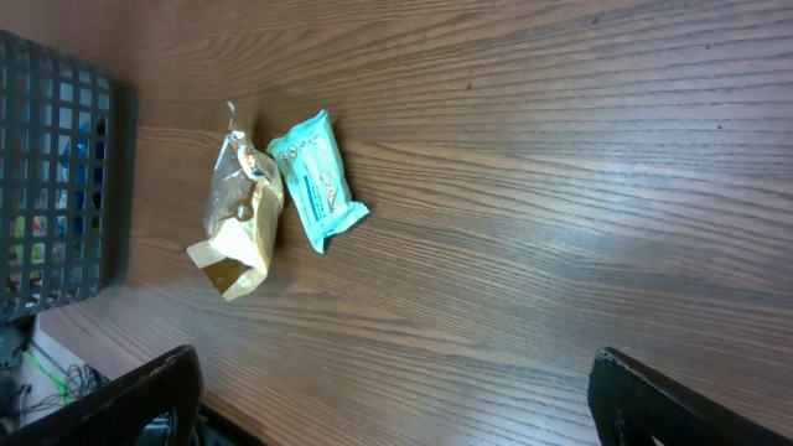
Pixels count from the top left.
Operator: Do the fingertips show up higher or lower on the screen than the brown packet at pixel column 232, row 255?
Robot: Lower
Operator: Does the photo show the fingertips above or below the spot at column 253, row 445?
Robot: Above
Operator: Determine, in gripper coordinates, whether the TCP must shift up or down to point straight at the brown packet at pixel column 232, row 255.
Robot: Down
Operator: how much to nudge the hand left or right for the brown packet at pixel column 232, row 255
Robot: Left 17 cm
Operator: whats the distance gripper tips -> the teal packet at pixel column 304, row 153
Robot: ~34 cm
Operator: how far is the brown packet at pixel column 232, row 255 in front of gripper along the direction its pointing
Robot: ~29 cm
